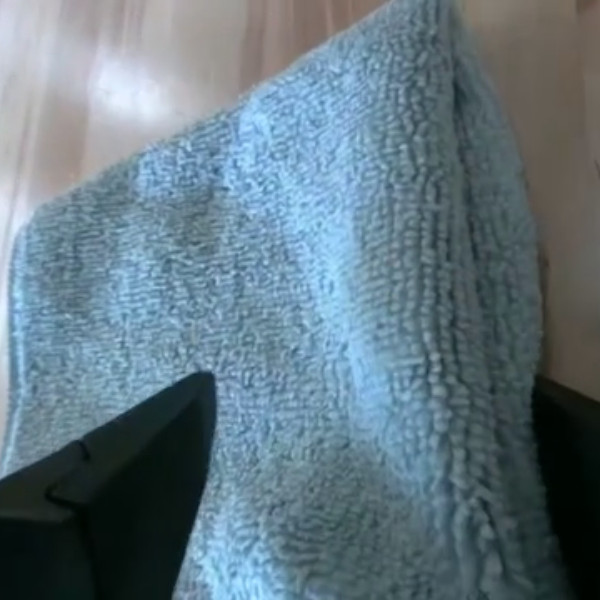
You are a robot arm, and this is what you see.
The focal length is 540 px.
Does the hand's line of travel pass the towel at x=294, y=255 at a distance of 1.5 centimeters or less? Answer: nope
Quick one: depth of the towel? Answer: roughly 12.3 centimeters
